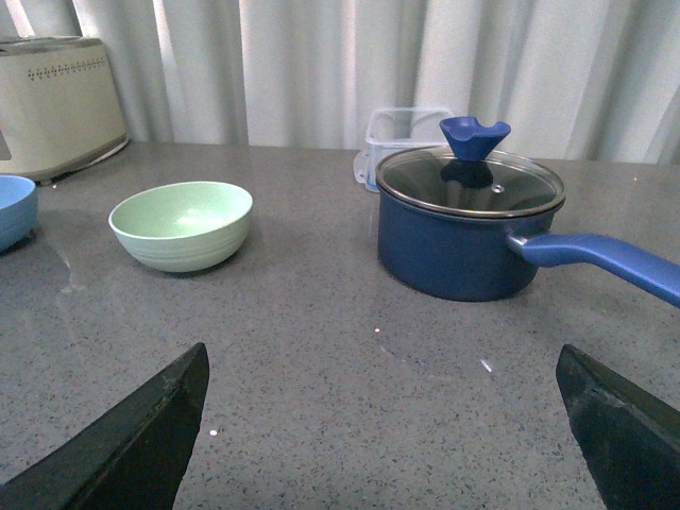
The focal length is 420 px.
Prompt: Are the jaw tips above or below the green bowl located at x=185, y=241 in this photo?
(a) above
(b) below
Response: (b) below

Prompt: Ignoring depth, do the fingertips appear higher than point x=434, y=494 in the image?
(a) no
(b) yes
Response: (b) yes

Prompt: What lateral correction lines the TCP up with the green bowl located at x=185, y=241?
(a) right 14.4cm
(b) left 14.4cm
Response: (b) left 14.4cm

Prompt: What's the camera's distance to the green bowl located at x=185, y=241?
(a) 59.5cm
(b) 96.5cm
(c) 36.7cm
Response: (c) 36.7cm

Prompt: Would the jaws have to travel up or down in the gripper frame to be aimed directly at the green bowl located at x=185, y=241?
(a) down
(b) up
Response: (a) down

